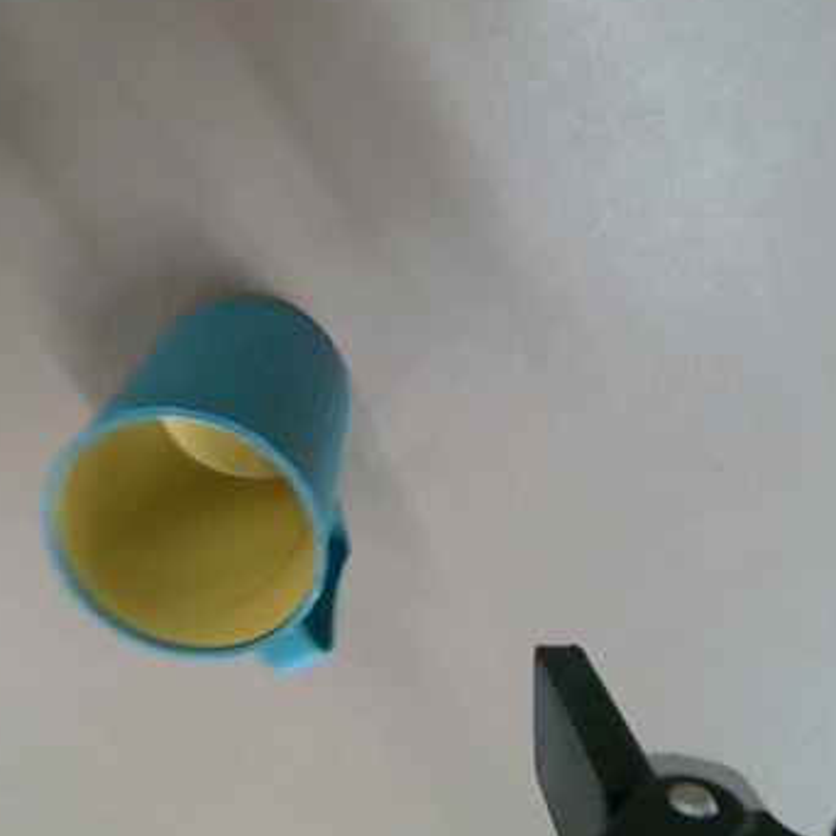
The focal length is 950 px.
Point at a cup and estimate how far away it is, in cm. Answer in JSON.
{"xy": [191, 509], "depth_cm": 32.4}
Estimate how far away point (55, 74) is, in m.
0.31
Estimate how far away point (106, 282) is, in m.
0.34
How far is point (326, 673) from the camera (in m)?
0.39
